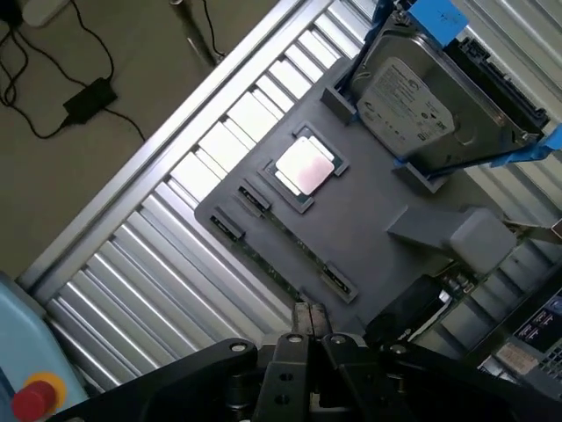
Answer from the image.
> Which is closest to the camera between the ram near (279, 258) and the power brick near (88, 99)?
the ram
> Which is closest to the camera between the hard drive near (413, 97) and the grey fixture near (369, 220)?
the hard drive
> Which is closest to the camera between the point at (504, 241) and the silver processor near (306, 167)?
the point at (504, 241)
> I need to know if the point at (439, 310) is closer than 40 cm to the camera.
yep
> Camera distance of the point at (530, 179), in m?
approximately 0.327 m
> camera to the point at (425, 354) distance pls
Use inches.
approximately 4.0 in
